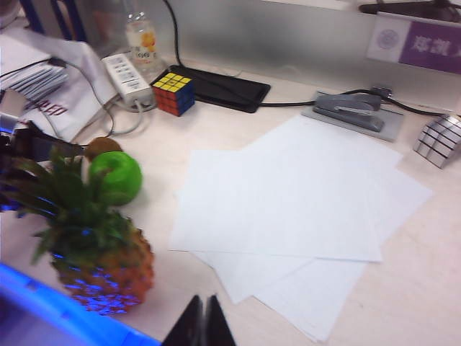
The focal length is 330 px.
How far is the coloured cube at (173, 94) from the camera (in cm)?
68.2
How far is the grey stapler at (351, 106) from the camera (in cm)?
63.6
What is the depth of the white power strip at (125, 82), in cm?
75.8
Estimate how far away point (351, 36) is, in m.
0.642
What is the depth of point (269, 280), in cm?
43.3
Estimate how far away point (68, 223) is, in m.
0.299
